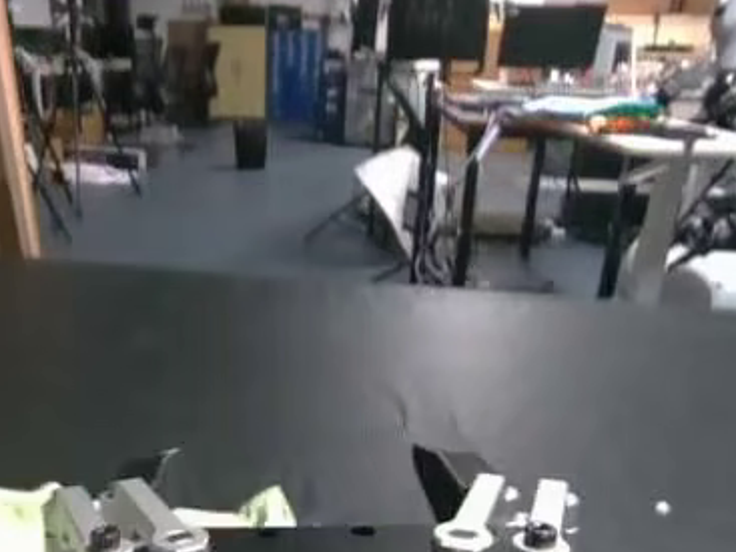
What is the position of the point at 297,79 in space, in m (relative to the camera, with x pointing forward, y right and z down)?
(7.528, -0.819, -2.214)

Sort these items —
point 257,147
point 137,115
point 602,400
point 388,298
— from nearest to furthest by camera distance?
point 602,400 < point 388,298 < point 257,147 < point 137,115

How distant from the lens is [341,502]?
0.312 meters

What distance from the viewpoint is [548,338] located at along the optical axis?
0.506 metres

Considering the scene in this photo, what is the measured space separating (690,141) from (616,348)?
3.594 feet

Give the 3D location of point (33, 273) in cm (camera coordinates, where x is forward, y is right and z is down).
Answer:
(55.7, -30.1, -0.3)

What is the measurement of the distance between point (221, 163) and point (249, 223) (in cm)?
184.1

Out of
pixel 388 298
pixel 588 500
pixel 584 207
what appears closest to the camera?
pixel 588 500

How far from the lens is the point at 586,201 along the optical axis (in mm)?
3872

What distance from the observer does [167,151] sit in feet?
18.740

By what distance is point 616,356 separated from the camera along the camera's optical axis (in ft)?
1.589

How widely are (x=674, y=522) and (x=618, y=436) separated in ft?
0.227

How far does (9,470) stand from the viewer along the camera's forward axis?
1.011 feet

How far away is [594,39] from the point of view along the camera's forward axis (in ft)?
12.381

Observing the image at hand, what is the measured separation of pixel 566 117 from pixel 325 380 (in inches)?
59.76

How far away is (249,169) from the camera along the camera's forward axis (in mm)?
5217

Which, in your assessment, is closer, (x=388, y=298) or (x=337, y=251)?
(x=388, y=298)

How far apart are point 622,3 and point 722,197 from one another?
5.867 m

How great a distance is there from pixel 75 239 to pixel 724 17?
2957mm

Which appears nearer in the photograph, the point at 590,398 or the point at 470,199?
the point at 590,398

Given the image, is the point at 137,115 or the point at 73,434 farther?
the point at 137,115

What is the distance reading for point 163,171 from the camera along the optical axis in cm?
499.5

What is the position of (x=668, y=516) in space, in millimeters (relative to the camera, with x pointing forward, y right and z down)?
(326, 139, 113)
